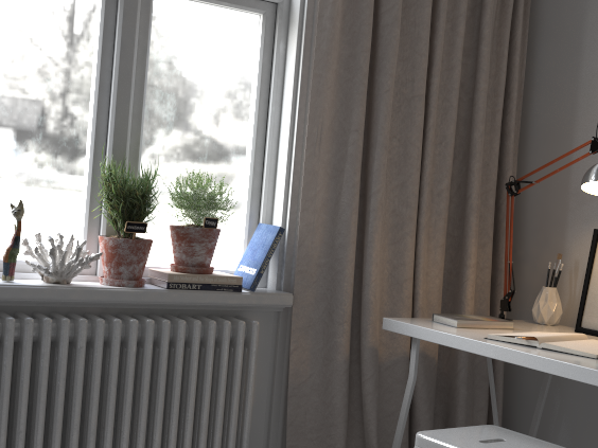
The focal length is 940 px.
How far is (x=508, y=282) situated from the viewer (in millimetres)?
3122

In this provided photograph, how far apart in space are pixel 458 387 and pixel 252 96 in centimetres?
119

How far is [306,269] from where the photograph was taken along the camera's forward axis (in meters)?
3.00

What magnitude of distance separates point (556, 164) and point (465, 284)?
0.53 m

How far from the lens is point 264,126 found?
310 centimetres

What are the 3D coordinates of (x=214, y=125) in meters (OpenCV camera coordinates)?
(-0.27, -0.31, 3.04)

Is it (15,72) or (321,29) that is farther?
(321,29)

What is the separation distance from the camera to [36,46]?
2.77 m

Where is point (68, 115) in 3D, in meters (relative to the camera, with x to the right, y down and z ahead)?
(-0.67, -0.31, 2.82)

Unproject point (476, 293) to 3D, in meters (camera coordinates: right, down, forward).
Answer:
(0.62, 0.24, 3.25)

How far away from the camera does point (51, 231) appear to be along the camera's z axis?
282 cm

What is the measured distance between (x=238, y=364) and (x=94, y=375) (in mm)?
431

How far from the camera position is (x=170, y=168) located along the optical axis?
117 inches

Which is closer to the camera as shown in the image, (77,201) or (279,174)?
(77,201)

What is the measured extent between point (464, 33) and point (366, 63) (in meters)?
0.48

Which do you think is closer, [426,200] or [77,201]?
[77,201]

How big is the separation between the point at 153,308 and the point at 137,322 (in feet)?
0.53

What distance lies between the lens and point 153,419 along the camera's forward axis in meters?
2.77

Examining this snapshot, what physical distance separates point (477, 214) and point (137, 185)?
45.6 inches

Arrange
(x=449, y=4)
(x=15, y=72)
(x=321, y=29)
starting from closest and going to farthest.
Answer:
(x=15, y=72) < (x=321, y=29) < (x=449, y=4)

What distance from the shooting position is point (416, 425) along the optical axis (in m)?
3.13

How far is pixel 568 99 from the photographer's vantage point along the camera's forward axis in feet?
10.5

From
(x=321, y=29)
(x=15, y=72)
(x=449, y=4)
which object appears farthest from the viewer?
(x=449, y=4)
